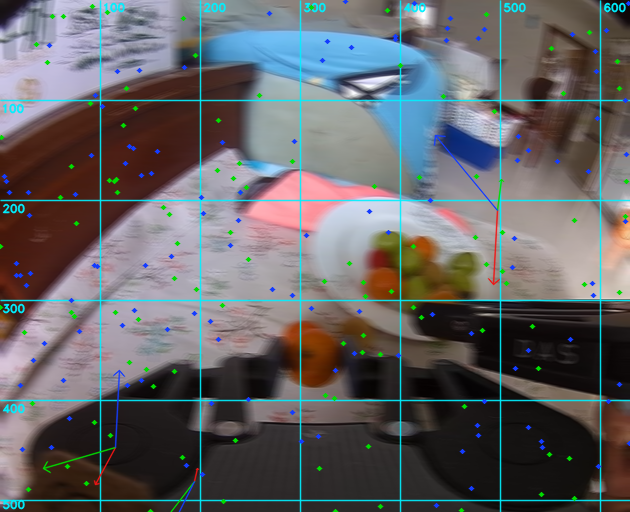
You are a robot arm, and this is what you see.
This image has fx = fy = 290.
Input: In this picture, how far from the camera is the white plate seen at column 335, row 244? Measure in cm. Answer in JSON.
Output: {"value_cm": 29.7}
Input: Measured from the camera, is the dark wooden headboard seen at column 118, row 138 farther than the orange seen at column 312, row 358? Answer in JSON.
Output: {"value": true}
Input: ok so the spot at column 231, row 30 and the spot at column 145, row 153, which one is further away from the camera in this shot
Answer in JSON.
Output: {"value": "spot at column 231, row 30"}
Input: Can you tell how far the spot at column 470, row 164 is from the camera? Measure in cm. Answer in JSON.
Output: {"value_cm": 152.5}
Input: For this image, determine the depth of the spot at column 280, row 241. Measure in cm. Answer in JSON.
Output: {"value_cm": 32.1}
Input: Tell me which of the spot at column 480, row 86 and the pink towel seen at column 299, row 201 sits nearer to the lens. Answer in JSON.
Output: {"value": "pink towel seen at column 299, row 201"}
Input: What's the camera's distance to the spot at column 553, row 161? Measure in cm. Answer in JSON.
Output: {"value_cm": 233.8}
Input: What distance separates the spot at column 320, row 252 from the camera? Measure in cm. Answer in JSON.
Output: {"value_cm": 28.1}
